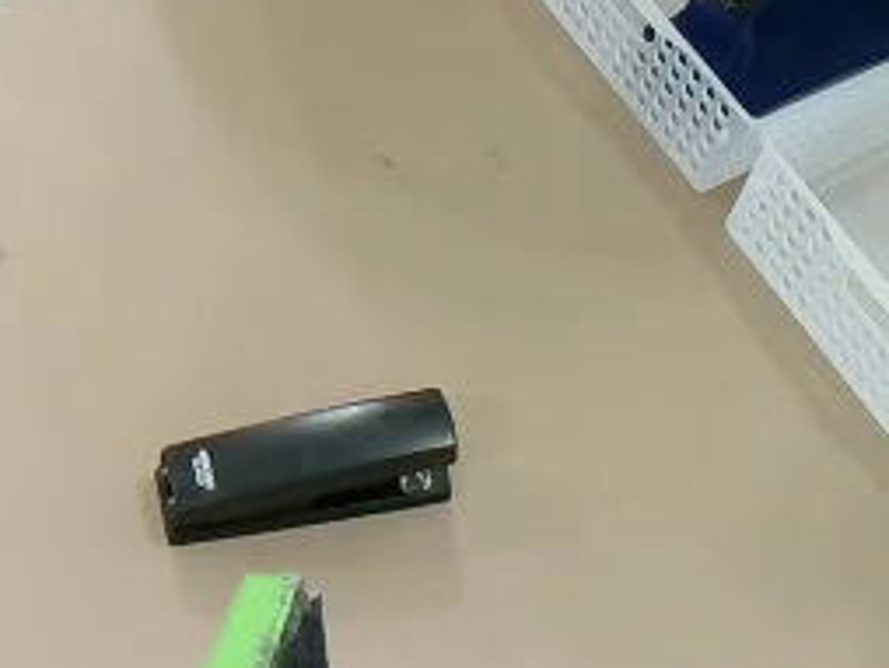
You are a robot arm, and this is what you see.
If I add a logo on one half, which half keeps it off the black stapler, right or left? Right.
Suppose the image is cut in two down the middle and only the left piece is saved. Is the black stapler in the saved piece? Yes.
